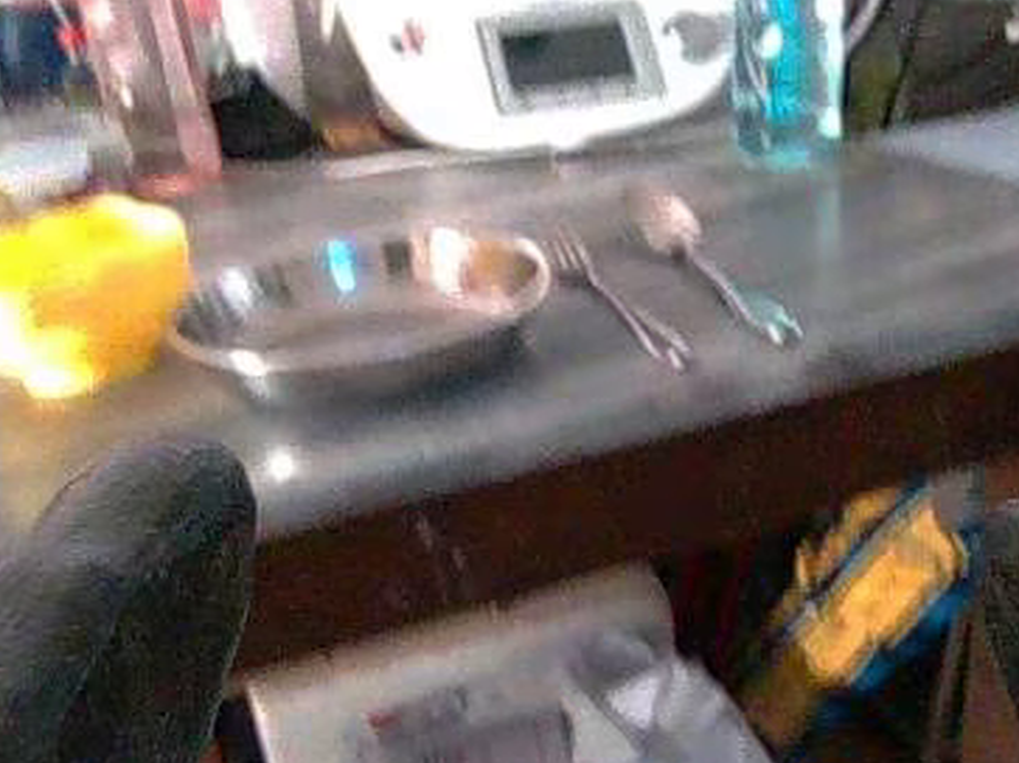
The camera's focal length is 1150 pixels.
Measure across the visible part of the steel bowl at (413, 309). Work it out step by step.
Physical size ≈ 15.1 cm
Edge pixels: (169, 337), (546, 295)
Apparent size = √((546 − 169)² + (337 − 295)²) = 379 px
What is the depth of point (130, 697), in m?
0.074
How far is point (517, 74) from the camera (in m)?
0.798
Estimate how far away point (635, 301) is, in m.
0.521
